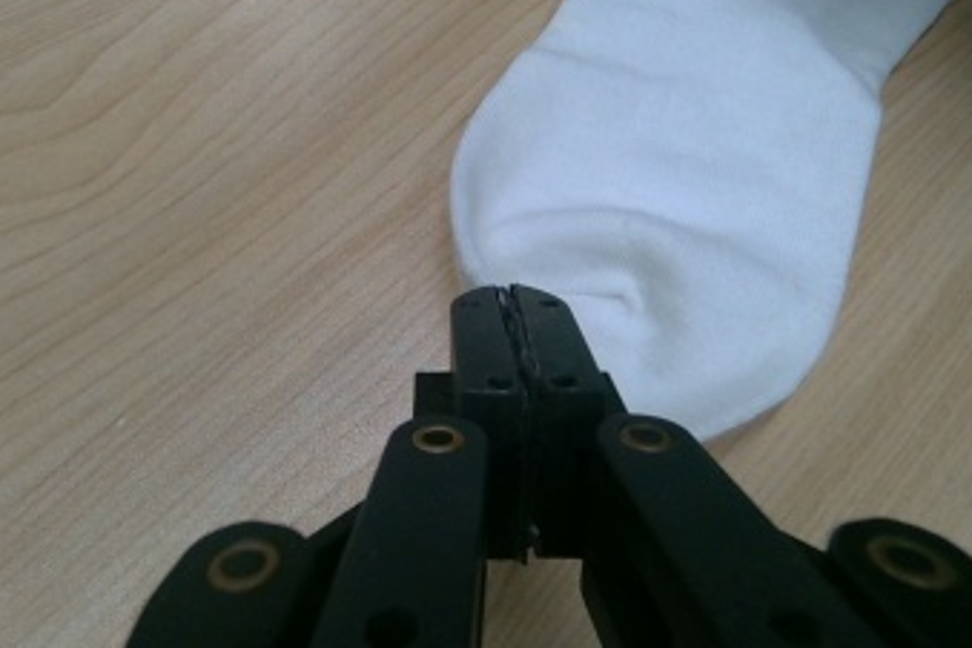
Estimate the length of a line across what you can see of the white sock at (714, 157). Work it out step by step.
Physical span: about 8.2 cm
Endpoints: (499, 80), (858, 209)
Apparent span = sqrt((858 - 499)^2 + (209 - 80)^2) = 381 px
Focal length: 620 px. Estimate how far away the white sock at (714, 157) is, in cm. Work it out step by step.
Depth = focal length * physical span / apparent span = 620 * 8.2 / 381 = 13.3 cm
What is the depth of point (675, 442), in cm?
6.6
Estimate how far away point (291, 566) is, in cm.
5.5
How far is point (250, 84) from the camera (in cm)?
14.4
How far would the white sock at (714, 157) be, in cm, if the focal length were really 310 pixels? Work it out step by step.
Depth = focal length * physical span / apparent span = 310 * 8.2 / 381 = 6.7 cm
